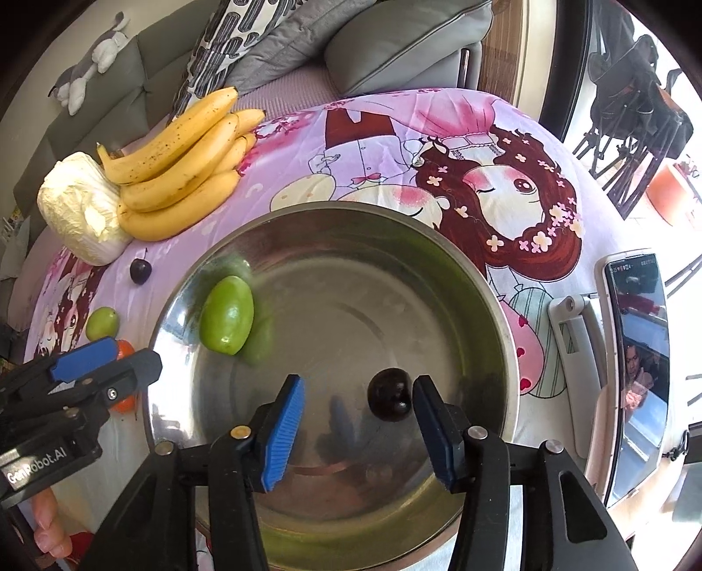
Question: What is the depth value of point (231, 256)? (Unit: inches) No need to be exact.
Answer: Its depth is about 7 inches.

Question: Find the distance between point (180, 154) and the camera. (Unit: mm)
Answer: Estimated at 213 millimetres.

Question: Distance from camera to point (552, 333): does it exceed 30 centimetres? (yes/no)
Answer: No.

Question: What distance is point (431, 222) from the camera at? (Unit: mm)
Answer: 190 millimetres, roughly.

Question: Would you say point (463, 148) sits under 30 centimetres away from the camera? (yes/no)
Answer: Yes.

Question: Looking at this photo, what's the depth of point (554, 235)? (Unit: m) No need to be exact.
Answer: Close to 0.17 metres.

